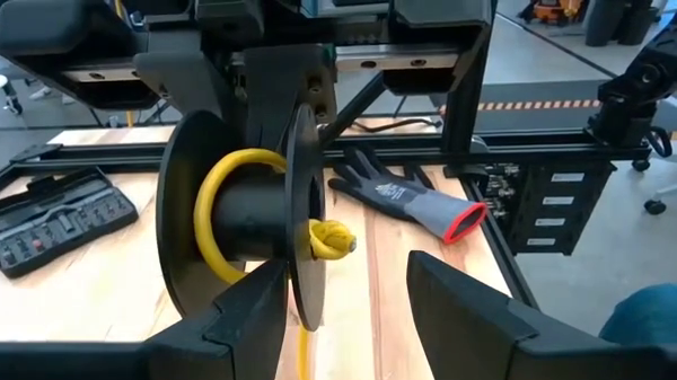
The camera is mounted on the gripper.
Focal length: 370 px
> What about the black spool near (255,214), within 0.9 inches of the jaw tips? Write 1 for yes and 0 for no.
0
